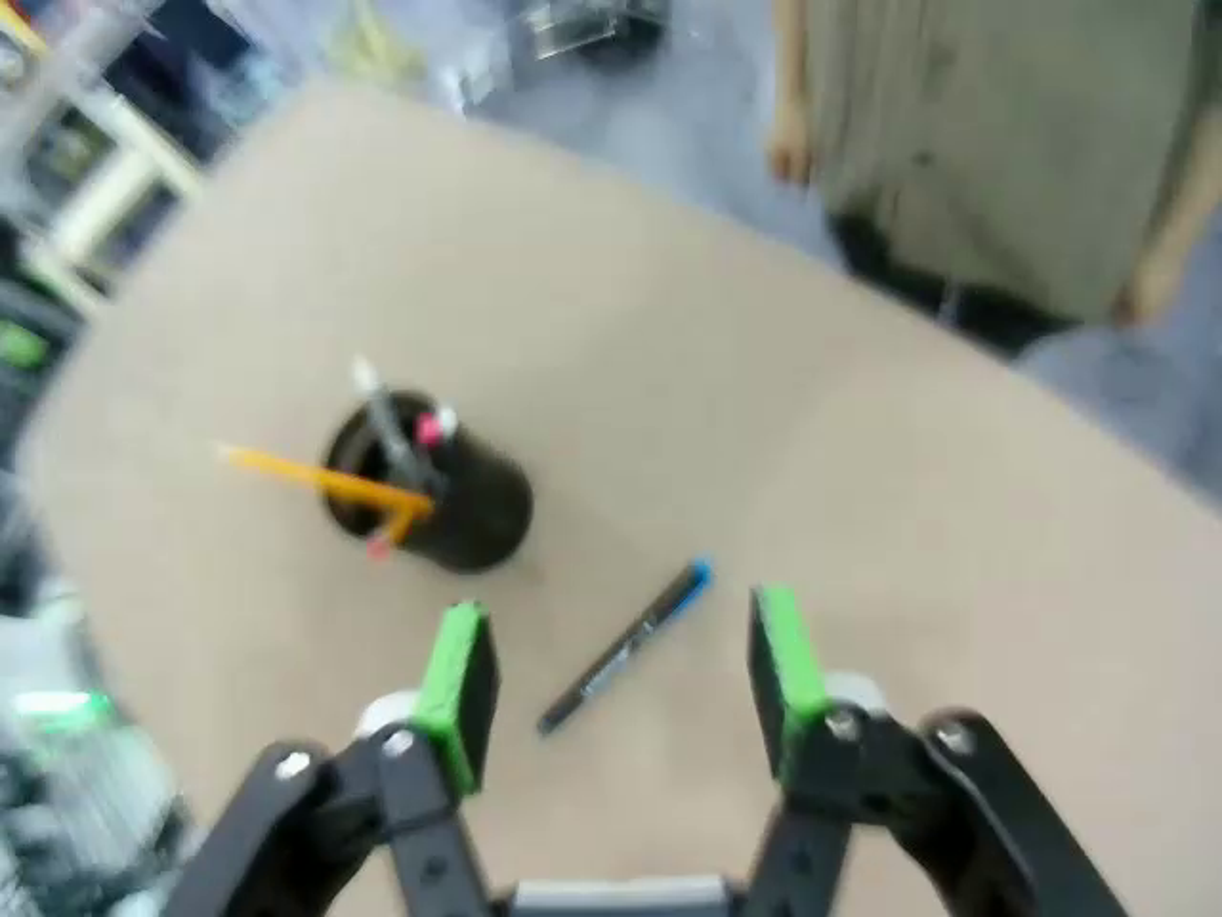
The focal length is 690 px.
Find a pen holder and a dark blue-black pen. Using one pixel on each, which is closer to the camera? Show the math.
Pen holder: pixel (449, 499), depth ≈ 32.9 cm
Dark blue-black pen: pixel (621, 646), depth ≈ 36.4 cm
Depths: 32.9 < 36.4
Answer: pen holder
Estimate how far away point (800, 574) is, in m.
0.357
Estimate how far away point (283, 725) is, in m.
0.417
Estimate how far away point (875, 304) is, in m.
0.394
